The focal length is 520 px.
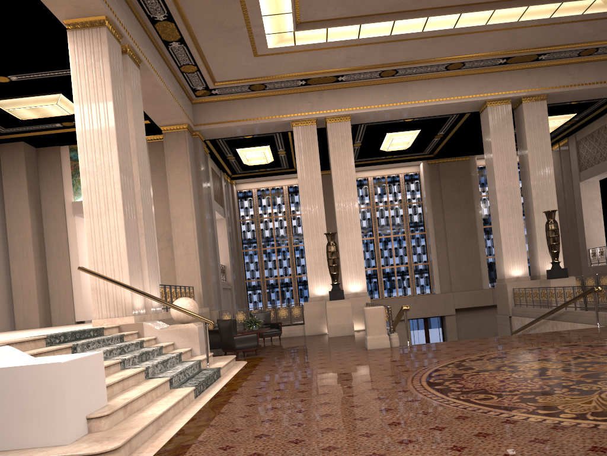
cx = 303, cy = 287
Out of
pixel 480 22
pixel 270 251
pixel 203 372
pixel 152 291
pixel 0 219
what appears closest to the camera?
pixel 203 372

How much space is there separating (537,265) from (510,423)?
1265cm

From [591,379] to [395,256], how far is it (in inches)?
689

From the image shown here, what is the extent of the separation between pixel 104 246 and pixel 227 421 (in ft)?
17.3

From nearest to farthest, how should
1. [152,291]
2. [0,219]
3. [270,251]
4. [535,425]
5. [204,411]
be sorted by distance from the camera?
1. [535,425]
2. [204,411]
3. [152,291]
4. [0,219]
5. [270,251]

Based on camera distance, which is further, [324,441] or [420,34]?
[420,34]

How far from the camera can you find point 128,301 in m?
9.10

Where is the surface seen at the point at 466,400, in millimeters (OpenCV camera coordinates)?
(1583, 1088, 5062)

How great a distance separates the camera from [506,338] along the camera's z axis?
9.69 metres

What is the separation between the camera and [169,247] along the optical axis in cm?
1559

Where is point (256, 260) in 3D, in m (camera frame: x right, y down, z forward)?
(-2.04, -1.21, 22.89)

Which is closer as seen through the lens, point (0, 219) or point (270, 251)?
point (0, 219)

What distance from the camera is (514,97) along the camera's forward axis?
15362 mm

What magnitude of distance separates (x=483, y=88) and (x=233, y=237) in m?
11.1

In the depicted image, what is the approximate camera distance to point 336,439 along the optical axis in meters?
4.12

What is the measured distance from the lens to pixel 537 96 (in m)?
15.4

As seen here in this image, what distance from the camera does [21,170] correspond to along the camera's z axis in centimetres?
1500

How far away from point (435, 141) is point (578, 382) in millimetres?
15952

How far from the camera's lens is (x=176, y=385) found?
270 inches

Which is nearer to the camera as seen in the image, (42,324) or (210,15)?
(210,15)

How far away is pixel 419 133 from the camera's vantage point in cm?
1869

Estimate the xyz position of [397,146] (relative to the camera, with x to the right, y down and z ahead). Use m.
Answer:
(3.48, -5.22, 19.35)

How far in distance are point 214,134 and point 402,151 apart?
8326mm
